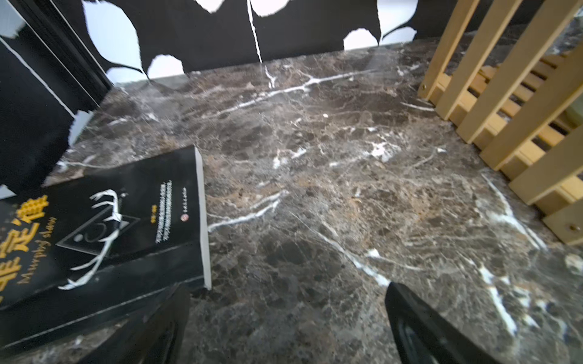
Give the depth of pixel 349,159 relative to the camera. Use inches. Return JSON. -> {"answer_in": 8.9}
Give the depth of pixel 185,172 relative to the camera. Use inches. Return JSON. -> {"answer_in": 8.4}
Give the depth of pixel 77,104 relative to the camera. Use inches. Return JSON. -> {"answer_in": 13.4}
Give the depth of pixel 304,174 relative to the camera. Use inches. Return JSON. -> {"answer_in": 8.6}
